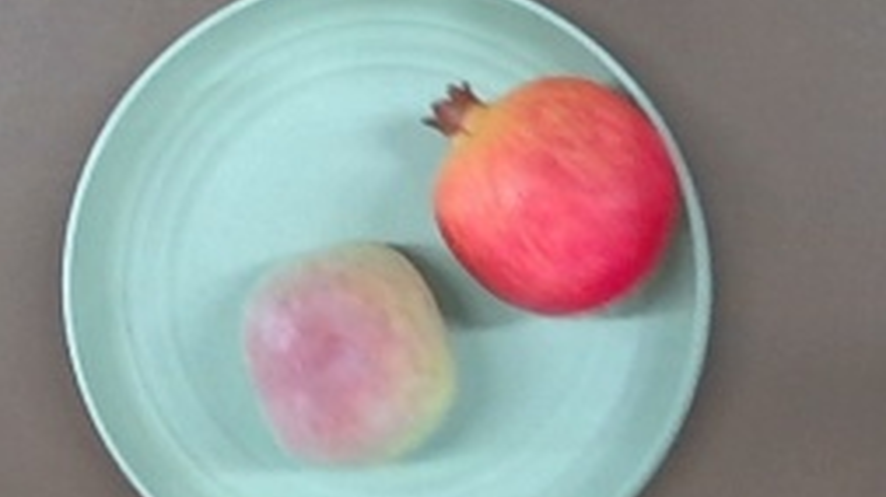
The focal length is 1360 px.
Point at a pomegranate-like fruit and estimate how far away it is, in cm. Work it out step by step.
Location: (558, 183)
Opposite edges: (435, 205), (676, 187)
Size in the image = √((676 - 435)² + (205 - 187)²) = 242 px
True size ≈ 7.6 cm
Depth = focal length × true size / size in the image = 1360 × 7.6 / 242 = 42.7 cm
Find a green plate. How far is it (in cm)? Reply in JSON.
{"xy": [271, 141], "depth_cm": 49.1}
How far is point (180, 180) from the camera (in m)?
0.492
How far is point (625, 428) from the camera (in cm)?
48.9
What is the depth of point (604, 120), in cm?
41.6
